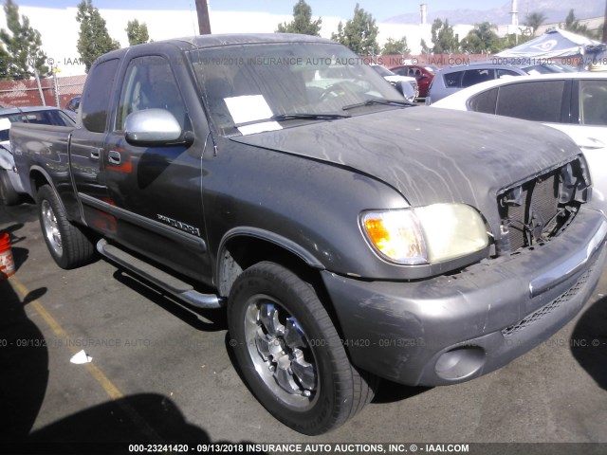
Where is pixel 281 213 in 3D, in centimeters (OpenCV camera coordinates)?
(-10, -6, 241)

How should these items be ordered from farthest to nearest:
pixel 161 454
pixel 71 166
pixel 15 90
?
pixel 15 90
pixel 71 166
pixel 161 454

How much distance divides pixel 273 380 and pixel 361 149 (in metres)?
1.36

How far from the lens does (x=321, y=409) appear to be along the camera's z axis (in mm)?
2510

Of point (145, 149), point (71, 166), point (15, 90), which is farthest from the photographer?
point (15, 90)

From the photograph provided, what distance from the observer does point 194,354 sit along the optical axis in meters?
3.56

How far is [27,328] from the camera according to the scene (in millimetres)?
4156

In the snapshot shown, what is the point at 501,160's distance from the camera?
2549 mm

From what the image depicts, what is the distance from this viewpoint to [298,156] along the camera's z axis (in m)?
2.55

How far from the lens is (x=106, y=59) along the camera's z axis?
4203 mm

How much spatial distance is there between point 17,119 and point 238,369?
6.99 m

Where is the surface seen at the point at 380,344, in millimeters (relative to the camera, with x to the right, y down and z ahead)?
(322, 487, 2154)

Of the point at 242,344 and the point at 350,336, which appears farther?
the point at 242,344

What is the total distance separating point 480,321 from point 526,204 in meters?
0.91

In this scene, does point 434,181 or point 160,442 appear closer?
point 434,181

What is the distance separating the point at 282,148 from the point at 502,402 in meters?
1.84

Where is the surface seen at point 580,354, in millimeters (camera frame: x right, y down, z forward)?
(1749, 798, 3264)

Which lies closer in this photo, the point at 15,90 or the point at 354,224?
the point at 354,224

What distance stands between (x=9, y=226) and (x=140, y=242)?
4.81 metres

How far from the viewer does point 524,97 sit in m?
5.41

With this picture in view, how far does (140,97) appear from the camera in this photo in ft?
12.0

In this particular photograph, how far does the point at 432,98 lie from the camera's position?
1211cm

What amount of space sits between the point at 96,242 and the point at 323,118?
315 centimetres
